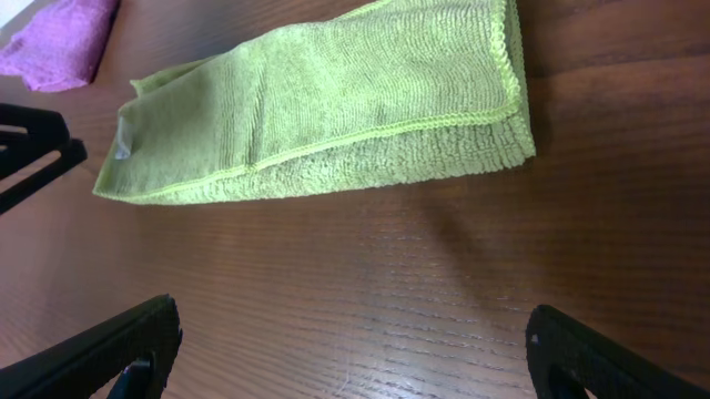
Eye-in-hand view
**Give the fingertip-relative position of the white tag at x=124, y=134, gripper frame. In centimetres, please. Return JSON. Positive means left and down and forward.**
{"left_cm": 17.6, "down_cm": -0.1, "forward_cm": 19.7}

